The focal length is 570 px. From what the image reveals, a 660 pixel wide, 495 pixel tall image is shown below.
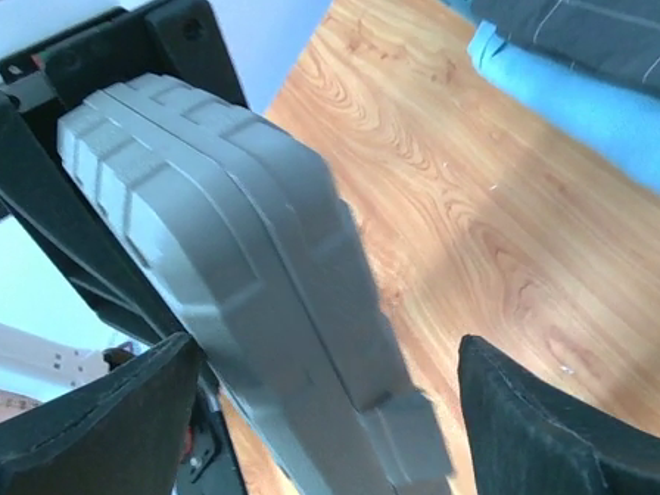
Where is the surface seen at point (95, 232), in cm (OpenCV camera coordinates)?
(-7.9, -0.5, 19.7)

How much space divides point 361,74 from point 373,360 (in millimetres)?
570

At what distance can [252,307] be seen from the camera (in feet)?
0.415

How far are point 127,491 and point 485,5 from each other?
448 mm

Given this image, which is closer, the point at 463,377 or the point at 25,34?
the point at 463,377

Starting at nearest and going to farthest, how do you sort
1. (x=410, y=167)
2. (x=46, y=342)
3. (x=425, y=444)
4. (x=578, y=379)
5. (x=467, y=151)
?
(x=425, y=444), (x=578, y=379), (x=467, y=151), (x=410, y=167), (x=46, y=342)

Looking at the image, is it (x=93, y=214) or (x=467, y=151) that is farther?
(x=467, y=151)

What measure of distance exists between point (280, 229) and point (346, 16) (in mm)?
677

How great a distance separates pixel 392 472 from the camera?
0.173 m

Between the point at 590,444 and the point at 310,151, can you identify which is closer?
the point at 590,444

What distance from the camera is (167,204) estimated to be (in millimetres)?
120

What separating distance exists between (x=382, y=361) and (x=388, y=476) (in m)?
0.046

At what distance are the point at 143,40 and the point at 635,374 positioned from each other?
1.082 feet

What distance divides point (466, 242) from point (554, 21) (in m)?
0.180

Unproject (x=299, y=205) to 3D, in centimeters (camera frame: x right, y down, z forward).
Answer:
(-0.6, -0.9, 12.4)

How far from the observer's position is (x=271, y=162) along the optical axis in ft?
0.409

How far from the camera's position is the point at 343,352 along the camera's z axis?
14.5 cm

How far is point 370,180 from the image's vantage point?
604 mm

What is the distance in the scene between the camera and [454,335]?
0.463 meters

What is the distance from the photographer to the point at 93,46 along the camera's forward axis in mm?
195

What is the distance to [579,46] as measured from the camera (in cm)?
39.2

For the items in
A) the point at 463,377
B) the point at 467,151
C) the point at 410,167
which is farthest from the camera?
the point at 410,167

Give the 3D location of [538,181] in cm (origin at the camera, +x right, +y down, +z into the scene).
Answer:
(16.3, -5.1, 44.4)
